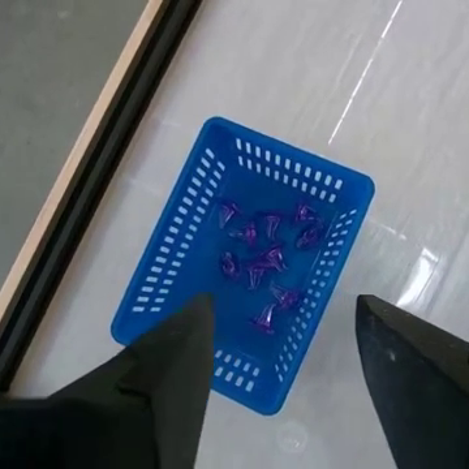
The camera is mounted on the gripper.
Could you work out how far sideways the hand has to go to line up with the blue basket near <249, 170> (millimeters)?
Left 10 millimeters.

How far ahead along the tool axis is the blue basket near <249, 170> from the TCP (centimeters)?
Around 21.0 centimeters.

